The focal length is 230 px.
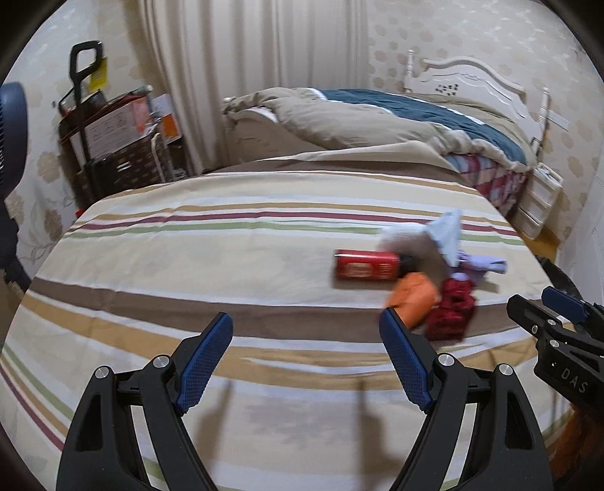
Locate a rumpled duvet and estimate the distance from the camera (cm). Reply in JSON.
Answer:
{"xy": [377, 117], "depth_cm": 47.0}

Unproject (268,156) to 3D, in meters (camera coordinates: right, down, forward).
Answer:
(-0.161, -0.453, 1.003)

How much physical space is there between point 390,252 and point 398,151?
23.6 cm

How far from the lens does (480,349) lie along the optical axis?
0.432 ft

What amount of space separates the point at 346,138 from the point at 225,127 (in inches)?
55.56

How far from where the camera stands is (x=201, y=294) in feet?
0.60

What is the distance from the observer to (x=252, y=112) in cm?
86.1

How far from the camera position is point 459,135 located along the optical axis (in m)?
0.47

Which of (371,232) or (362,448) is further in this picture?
(371,232)

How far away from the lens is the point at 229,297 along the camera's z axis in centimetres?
18.0

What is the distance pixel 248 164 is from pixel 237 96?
5.342 ft

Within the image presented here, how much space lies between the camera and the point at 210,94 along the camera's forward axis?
1370 mm

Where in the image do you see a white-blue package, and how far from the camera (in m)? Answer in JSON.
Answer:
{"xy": [441, 232], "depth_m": 0.176}

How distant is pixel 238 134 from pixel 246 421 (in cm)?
154.0

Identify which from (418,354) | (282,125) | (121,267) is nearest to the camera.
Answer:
(418,354)

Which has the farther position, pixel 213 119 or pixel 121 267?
pixel 213 119

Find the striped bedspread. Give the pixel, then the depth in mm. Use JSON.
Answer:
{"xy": [188, 264], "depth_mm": 208}

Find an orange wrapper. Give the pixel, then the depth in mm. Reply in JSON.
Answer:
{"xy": [413, 298], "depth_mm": 153}

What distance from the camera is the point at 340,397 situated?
0.12 meters

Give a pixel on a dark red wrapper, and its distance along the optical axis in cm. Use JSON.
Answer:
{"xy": [453, 313], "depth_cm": 14.0}

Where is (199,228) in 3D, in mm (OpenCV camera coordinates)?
(-120, -29, 248)

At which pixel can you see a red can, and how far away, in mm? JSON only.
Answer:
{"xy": [364, 266], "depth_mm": 177}

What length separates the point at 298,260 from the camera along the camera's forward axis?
0.685ft
